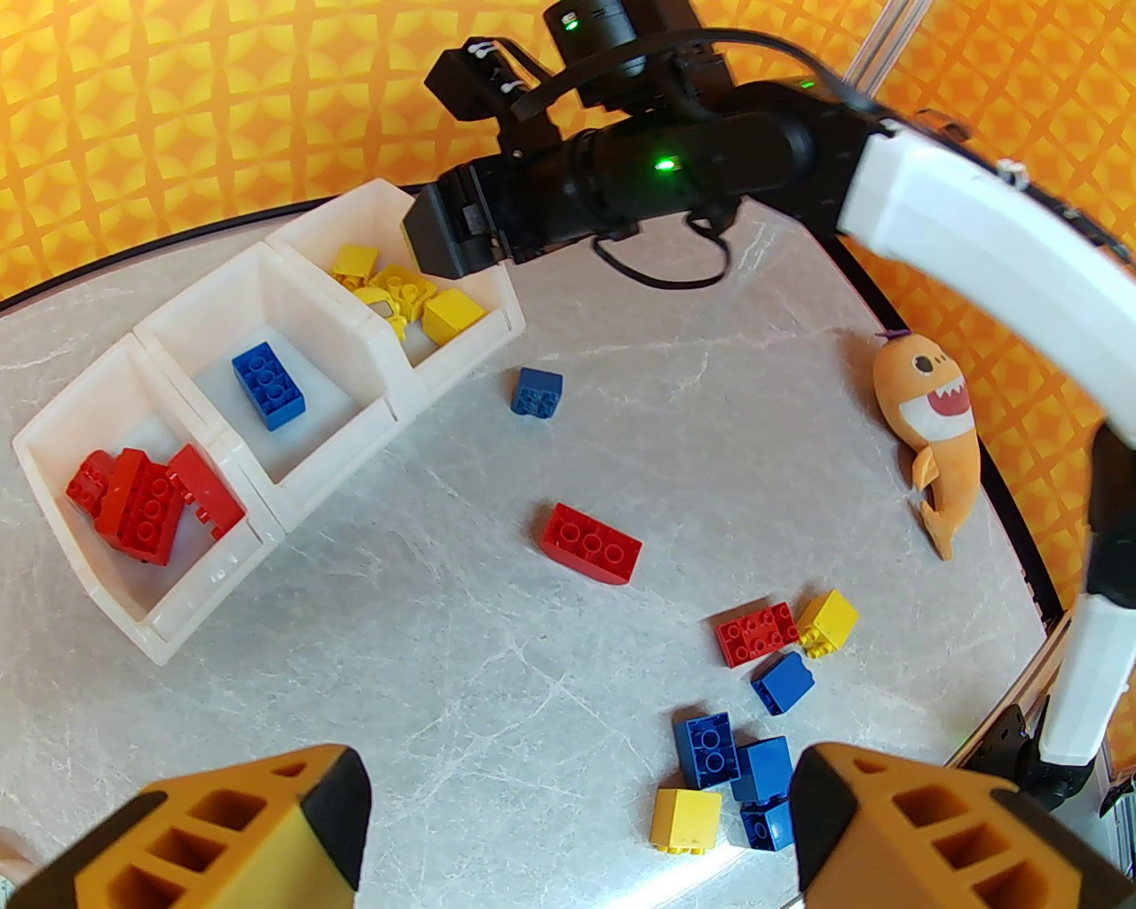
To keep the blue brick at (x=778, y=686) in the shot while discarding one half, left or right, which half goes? Left.
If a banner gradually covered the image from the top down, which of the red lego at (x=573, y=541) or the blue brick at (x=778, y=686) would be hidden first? The red lego.
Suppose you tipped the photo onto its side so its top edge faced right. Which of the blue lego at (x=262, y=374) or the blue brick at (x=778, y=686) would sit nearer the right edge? The blue lego.
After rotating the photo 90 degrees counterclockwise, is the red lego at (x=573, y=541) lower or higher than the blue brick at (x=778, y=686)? Lower.
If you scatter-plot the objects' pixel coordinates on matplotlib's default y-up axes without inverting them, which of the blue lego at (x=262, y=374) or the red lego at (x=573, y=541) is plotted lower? The blue lego.
